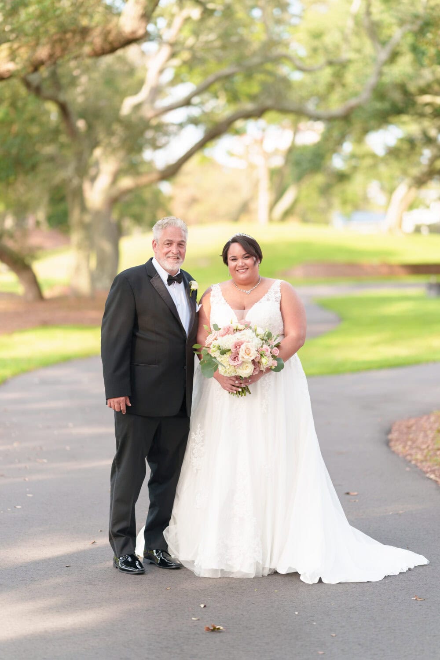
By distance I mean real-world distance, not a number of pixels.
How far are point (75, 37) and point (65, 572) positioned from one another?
9.65 meters

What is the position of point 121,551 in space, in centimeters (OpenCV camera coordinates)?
(-66, 148, 538)

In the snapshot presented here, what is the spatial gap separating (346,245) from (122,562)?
52.4 m

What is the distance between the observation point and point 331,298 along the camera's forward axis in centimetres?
3319

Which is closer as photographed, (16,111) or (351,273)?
(16,111)

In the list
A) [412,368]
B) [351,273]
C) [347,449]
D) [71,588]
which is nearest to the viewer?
[71,588]

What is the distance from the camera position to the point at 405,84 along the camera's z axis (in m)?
26.2

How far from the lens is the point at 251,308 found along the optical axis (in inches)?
221

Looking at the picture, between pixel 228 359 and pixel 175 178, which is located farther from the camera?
pixel 175 178

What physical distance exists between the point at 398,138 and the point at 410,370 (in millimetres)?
18495

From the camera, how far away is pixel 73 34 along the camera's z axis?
41.1 feet

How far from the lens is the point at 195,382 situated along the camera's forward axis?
5754 millimetres

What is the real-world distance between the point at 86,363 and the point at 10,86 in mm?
7588

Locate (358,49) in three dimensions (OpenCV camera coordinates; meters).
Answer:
(5.05, -10.23, 29.30)

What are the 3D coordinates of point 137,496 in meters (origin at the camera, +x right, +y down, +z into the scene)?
(-0.56, 1.13, 5.46)

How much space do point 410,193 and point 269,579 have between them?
218 feet

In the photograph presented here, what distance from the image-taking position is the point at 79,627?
14.4 feet

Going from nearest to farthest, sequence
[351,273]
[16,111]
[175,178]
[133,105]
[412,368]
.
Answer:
1. [412,368]
2. [16,111]
3. [133,105]
4. [351,273]
5. [175,178]

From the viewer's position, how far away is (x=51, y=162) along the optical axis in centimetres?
2756

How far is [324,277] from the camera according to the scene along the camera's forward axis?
158ft

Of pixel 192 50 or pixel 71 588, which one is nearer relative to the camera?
pixel 71 588

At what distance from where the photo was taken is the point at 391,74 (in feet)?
85.4

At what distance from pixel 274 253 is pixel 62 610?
4824cm
